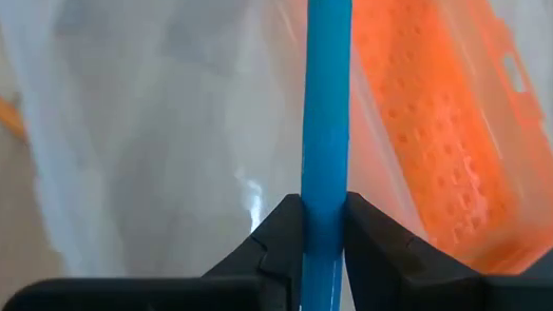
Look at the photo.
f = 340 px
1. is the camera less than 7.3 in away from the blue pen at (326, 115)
Yes.
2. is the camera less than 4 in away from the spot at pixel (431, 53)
No.
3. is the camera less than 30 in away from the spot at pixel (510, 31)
Yes.
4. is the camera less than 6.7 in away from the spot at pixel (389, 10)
No.
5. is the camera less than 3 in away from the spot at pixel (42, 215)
No.
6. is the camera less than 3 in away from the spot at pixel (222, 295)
Yes.
